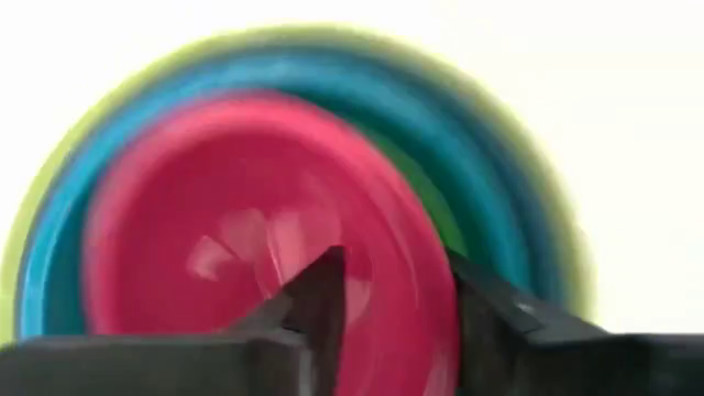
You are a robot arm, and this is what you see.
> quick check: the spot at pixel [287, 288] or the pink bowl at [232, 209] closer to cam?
the spot at pixel [287, 288]
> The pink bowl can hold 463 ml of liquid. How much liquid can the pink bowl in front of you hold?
463 ml
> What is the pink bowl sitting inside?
Other, larger coloured bowls
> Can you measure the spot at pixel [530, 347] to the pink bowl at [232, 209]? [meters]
about 0.093 metres
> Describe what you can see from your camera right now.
Several round, brightly coloured bowls are nested together on a white surface, with pink, green, blue and yellow-green ones visible. My dark gripper fingers are at the bottom of the view, on either side of the pink bowl's rim. The picture is somewhat blurry.
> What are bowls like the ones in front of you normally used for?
Holding or serving food
